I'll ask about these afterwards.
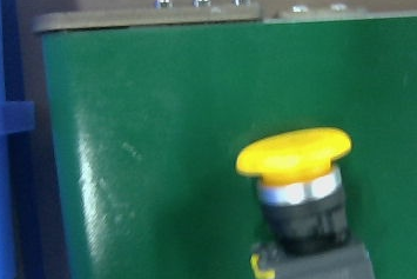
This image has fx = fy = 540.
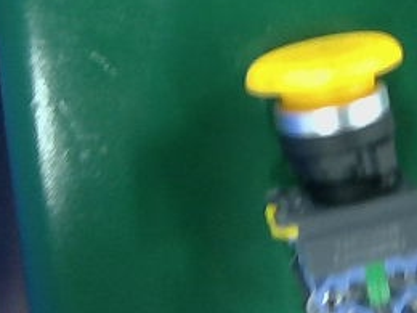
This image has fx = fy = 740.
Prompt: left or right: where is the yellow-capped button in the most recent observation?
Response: Right.

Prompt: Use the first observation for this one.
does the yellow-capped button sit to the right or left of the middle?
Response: Right.

